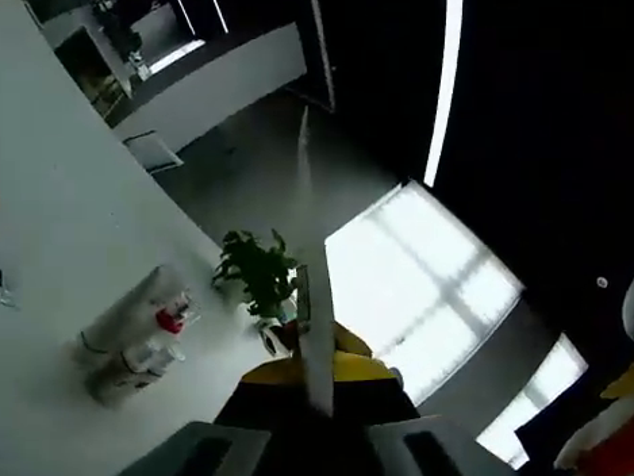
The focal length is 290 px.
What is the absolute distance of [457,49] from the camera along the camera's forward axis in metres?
1.323

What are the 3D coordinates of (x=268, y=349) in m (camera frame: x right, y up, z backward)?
(-0.210, -0.492, -1.177)

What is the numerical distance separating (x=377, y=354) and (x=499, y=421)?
4.642 feet

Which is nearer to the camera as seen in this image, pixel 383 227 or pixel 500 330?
pixel 500 330

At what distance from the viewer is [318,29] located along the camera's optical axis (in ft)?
7.998

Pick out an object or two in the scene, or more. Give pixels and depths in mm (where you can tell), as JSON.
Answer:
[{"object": "white table", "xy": [45, 304]}, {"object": "white tube", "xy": [126, 311], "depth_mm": 243}, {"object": "smaller white bottle", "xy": [139, 372], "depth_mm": 235}]

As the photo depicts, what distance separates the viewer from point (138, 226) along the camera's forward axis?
697 mm

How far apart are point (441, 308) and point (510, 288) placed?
80.4 cm

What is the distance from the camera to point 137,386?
0.837ft

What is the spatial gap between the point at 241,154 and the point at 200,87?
1.119 meters

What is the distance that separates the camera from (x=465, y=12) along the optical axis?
1.116 m

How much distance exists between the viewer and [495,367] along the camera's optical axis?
6.693 ft

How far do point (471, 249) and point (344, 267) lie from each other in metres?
1.328

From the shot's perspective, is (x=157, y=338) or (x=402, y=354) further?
(x=402, y=354)

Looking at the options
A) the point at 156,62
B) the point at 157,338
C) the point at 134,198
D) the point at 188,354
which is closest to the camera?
the point at 157,338

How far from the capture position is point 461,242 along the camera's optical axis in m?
2.670

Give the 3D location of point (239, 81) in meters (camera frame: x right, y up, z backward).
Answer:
(-0.834, 1.693, -2.698)

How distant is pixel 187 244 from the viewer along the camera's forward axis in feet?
3.609
